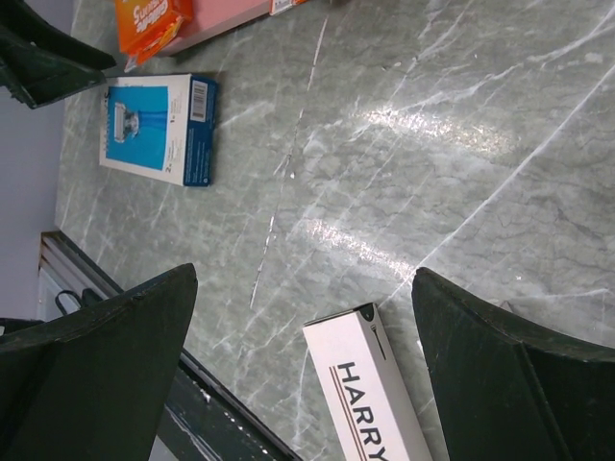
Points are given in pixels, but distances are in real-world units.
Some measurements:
Could you work out the distance between the point at (141, 35) and the point at (329, 366)? My estimate is 14.8 inches.
Could you work out the distance between the point at (438, 430) and the point at (213, 360)? My estimate is 10.3 inches.
Could you work out the distance between the point at (403, 153) and the point at (181, 115)? My estimate is 9.2 inches.
How far away from the viewer does the point at (141, 35) sit? That's 15.3 inches.
